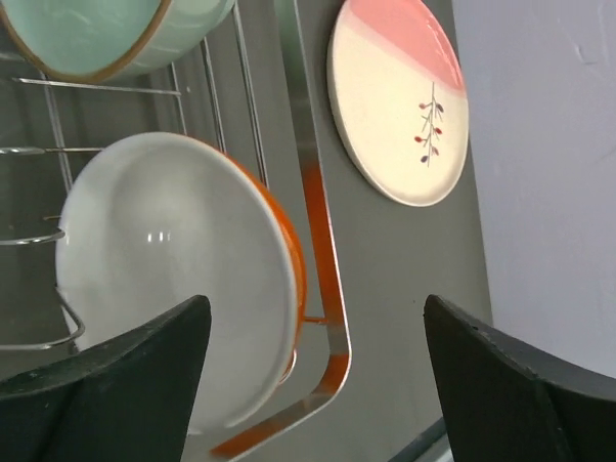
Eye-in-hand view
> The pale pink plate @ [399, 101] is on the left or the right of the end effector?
right
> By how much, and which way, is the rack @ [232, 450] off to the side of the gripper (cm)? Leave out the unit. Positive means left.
3.4
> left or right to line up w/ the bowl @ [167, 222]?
left
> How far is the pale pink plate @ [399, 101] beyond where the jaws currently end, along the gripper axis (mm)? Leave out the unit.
275
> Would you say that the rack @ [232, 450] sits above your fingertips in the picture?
no
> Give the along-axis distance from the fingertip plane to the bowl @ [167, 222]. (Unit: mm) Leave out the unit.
32
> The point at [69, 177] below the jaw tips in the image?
no
